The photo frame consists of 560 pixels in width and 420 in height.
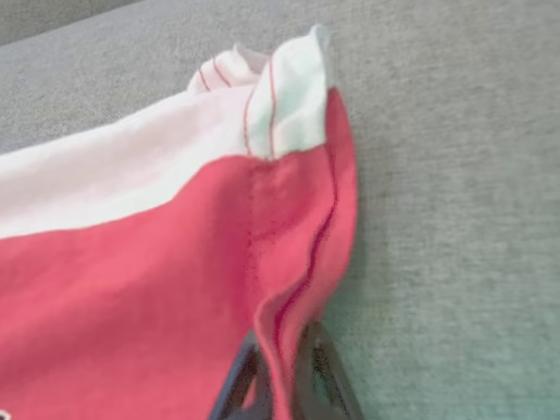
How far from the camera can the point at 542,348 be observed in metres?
0.088

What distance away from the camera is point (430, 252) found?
0.345 ft

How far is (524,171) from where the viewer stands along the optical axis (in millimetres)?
110

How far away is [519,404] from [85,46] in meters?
0.193

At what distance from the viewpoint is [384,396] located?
0.091 metres

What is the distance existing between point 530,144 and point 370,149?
33mm

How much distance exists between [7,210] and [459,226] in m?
0.106

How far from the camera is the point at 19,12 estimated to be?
1.258 feet

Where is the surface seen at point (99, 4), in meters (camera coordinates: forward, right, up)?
(0.359, -0.114, 0.127)

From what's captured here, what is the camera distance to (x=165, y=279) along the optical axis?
0.100 meters

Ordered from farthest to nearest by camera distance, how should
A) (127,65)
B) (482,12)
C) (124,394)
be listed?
1. (127,65)
2. (482,12)
3. (124,394)

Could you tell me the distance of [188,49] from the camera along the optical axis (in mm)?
181

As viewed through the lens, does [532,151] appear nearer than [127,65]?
Yes

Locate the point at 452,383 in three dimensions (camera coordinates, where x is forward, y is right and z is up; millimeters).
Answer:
(89, 30, -30)

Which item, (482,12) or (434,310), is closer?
(434,310)

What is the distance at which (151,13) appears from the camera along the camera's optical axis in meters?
0.212

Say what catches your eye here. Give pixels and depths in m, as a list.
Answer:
- red shorts [17, 318]: 0.106 m

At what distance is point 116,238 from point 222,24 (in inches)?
3.87
